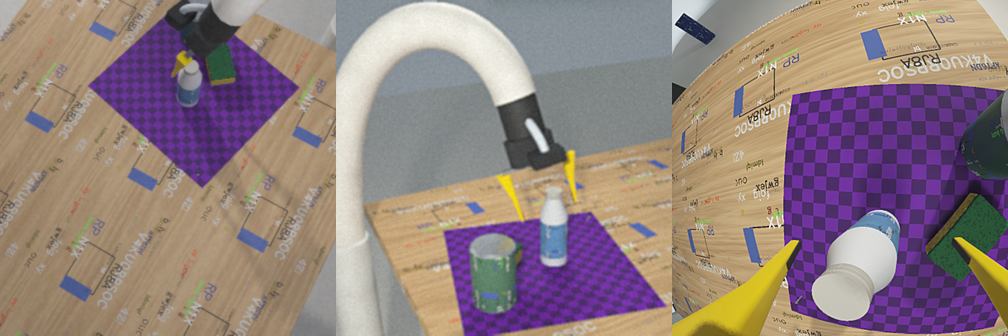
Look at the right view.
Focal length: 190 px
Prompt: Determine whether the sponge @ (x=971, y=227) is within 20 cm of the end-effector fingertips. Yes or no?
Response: yes

